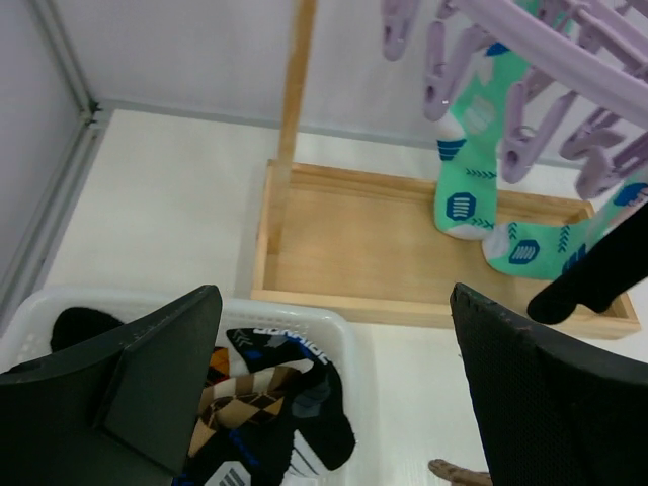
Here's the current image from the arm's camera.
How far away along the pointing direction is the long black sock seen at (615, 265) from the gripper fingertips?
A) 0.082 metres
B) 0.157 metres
B)
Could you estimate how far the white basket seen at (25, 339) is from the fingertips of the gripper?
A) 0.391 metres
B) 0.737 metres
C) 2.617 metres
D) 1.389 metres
A)
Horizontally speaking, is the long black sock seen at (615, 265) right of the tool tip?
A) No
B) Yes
B)
